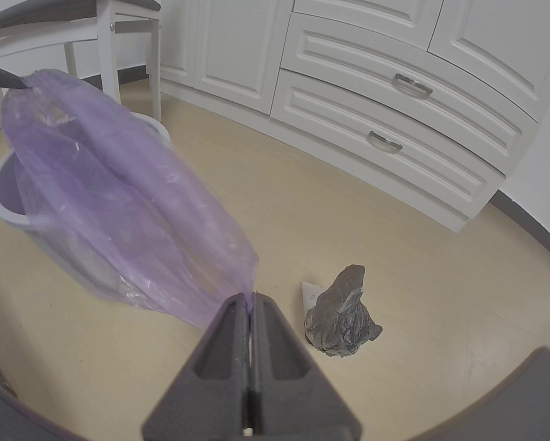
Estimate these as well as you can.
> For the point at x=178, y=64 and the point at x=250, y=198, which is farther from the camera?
The point at x=178, y=64 lies farther out.
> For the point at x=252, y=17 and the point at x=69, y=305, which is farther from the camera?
The point at x=252, y=17 lies farther out.
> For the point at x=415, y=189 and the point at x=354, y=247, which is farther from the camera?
The point at x=415, y=189 lies farther out.
